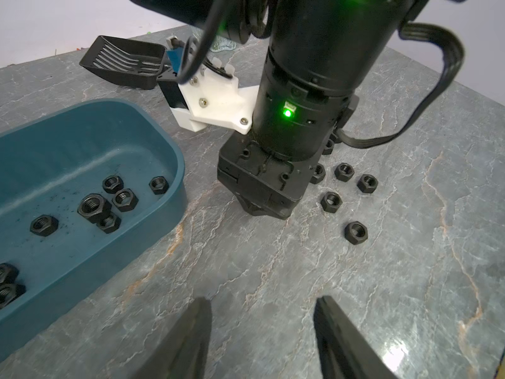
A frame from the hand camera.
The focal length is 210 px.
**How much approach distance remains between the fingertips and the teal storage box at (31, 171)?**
Approximately 143 millimetres.

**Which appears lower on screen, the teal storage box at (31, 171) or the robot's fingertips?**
The robot's fingertips.

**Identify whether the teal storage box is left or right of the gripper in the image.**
Left.

